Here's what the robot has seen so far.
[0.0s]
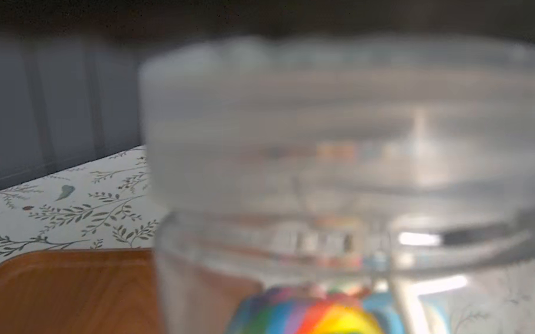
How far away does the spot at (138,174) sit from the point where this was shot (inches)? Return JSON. {"answer_in": 20.9}
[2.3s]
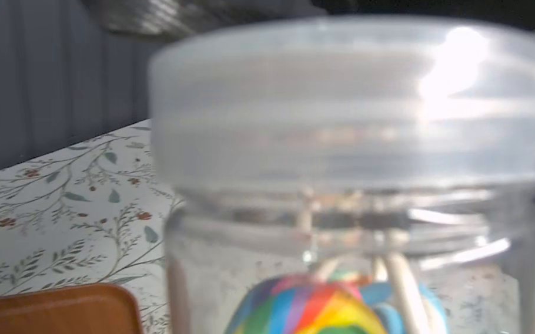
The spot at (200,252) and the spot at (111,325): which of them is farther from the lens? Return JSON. {"answer": "spot at (111,325)"}
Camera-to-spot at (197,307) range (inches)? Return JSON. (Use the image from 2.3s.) {"answer_in": 2.7}
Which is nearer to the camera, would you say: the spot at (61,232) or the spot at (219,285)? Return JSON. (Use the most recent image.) {"answer": "spot at (219,285)"}
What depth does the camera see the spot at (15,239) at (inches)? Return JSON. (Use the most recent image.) {"answer_in": 18.0}
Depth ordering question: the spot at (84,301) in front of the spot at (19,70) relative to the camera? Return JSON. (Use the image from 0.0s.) {"answer": true}
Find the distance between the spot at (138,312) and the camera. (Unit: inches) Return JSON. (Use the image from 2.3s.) {"answer_in": 15.1}
